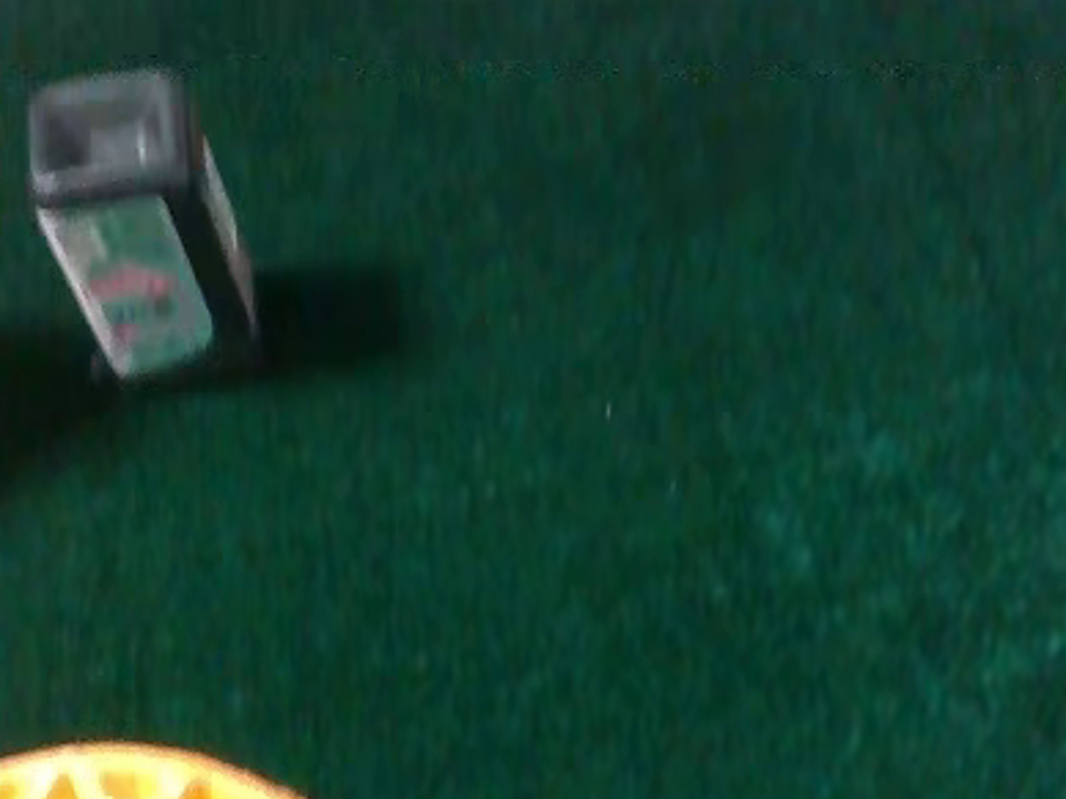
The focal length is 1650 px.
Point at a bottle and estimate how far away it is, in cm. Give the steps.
Pixel: (130, 201)
Opposite edges: (87, 76), (190, 378)
Span in the image = √((190 - 87)² + (378 - 76)²) = 319 px
Real span ≈ 8.7 cm
Distance = focal length × real span / span in the image = 1650 × 8.7 / 319 = 45.0 cm
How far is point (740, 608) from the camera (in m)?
0.427
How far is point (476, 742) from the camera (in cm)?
41.2
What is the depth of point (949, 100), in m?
0.524
